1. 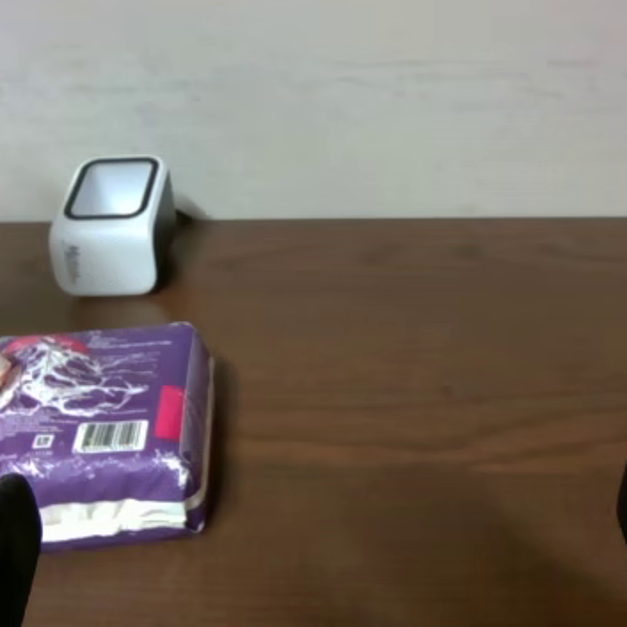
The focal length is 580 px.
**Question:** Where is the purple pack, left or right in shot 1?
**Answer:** left

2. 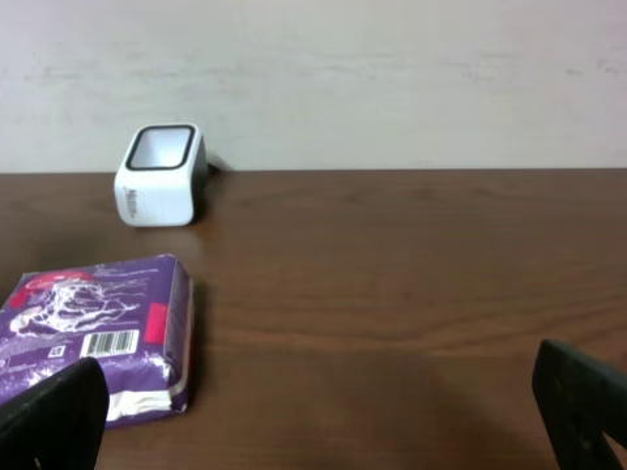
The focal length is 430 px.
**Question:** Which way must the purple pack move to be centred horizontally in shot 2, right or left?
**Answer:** right

